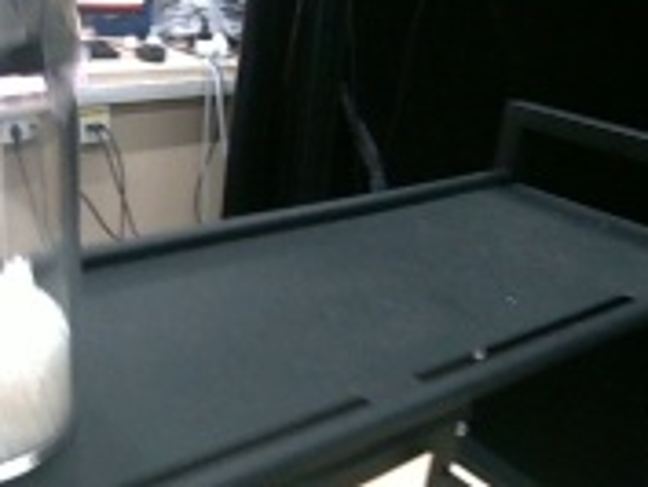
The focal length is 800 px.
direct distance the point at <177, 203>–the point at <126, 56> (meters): 0.4
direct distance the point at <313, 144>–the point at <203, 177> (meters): 0.6
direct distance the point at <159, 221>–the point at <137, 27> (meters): 0.5
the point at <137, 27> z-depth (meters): 2.0
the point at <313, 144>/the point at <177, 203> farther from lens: point at <177, 203>
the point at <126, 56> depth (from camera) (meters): 1.8
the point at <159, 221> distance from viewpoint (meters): 1.9
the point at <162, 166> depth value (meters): 1.8
